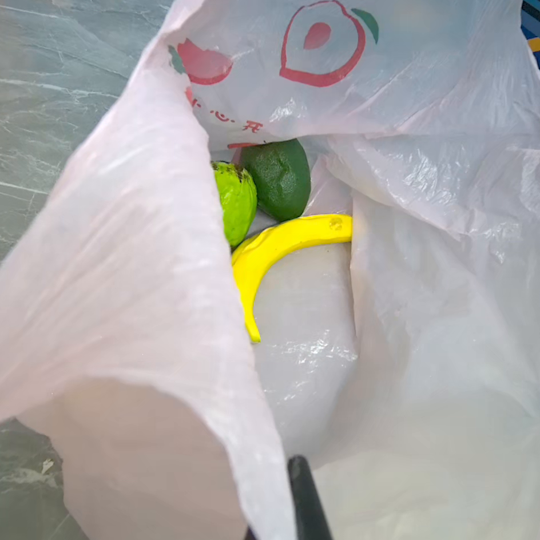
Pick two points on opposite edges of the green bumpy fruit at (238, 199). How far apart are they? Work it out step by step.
Physical span ≈ 5.5 cm
Opposite edges: (231, 164), (245, 235)
Span in the image = √((245 - 231)² + (235 - 164)²) = 72 px
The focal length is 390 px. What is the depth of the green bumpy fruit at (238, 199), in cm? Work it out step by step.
Depth = focal length · physical span / span in the image = 390 · 5.5 / 72 = 29.8 cm
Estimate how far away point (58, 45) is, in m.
0.447
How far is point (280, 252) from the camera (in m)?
0.339
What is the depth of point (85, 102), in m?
0.411
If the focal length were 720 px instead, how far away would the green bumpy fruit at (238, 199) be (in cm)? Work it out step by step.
Depth = focal length · physical span / span in the image = 720 · 5.5 / 72 = 55.0 cm
